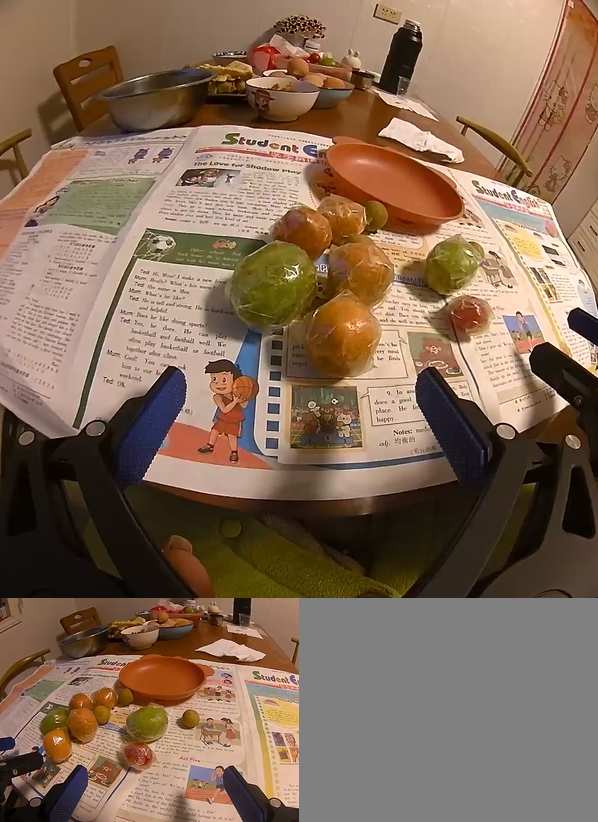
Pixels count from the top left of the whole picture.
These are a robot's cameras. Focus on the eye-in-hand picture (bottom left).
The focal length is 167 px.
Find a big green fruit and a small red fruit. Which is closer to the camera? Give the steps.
Big green fruit: at (147, 723), depth ≈ 18.6 cm
Small red fruit: at (139, 754), depth ≈ 16.6 cm
Compare the depths: 16.6 < 18.6
Answer: small red fruit
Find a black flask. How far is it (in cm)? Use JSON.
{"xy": [242, 599], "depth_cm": 60.6}
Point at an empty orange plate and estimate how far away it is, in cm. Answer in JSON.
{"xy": [162, 677], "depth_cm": 31.0}
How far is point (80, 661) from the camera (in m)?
0.445
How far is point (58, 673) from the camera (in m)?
0.419
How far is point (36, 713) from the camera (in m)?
0.280
